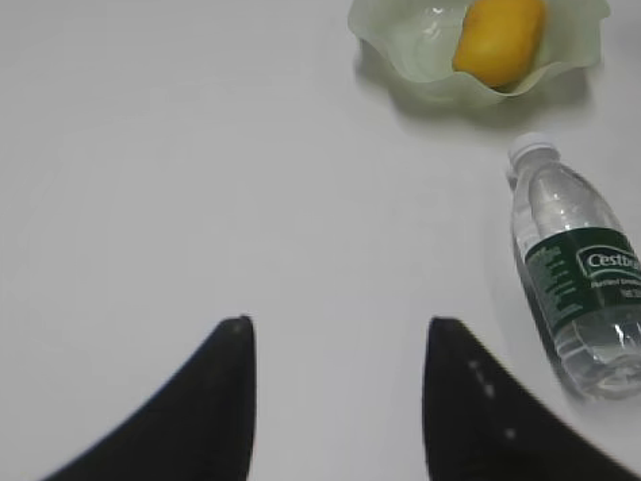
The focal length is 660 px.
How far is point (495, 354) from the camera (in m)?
0.38
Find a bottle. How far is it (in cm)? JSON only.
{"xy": [613, 334], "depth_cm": 33.9}
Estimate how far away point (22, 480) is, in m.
0.34
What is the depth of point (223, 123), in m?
0.53
